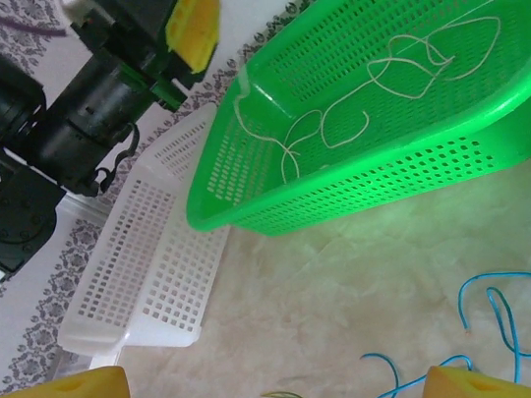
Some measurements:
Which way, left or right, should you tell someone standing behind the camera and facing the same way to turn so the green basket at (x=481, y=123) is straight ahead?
right

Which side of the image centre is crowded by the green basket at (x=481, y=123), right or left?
right

